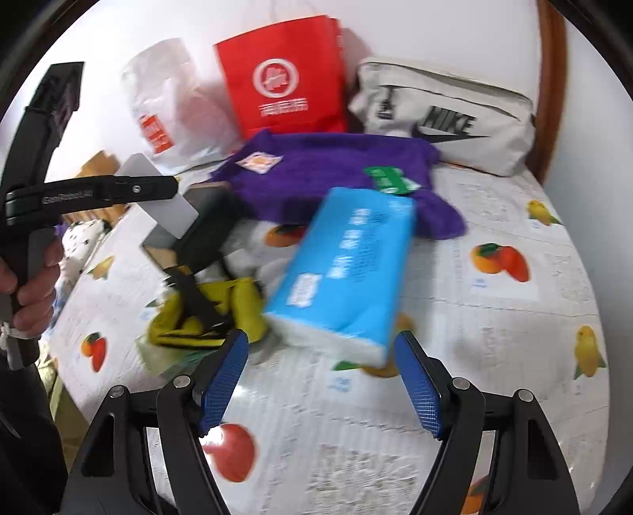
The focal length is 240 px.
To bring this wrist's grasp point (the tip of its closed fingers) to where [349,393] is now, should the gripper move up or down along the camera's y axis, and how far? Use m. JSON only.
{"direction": "down", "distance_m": 0.061}

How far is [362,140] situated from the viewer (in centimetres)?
38.6

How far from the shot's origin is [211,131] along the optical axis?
42.4 centimetres

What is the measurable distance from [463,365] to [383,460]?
0.102 m

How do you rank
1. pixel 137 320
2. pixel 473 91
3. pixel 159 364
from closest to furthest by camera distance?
pixel 159 364
pixel 137 320
pixel 473 91

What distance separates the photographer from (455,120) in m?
0.301

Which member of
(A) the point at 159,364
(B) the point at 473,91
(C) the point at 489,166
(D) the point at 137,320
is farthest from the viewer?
(C) the point at 489,166

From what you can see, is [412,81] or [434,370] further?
[412,81]

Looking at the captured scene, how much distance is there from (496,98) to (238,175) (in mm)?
490

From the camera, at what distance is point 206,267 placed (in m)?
0.271

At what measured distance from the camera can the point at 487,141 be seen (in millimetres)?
300

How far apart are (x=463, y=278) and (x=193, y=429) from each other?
0.252 m

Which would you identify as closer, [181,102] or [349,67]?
[181,102]

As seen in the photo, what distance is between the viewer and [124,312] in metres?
0.253

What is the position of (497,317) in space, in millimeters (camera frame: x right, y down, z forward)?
(170, 47, 188)

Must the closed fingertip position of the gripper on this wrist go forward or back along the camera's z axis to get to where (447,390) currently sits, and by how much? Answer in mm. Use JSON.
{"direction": "back", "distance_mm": 61}

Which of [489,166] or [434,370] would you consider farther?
[489,166]

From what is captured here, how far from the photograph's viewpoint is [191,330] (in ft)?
0.592

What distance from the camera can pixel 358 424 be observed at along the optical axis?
156mm

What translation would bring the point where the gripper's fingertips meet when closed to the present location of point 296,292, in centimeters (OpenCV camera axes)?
(-1.9, -2.0, 4.3)

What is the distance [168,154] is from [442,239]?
559mm

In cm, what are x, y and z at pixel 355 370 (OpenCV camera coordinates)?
(2.7, 8.2, 18.5)

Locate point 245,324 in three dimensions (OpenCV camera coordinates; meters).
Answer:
(-0.059, 0.043, 0.181)

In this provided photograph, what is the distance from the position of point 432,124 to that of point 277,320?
14.97 inches

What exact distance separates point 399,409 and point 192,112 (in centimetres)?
57.8

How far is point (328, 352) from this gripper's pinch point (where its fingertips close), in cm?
6.5

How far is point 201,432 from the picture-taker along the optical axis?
58 millimetres
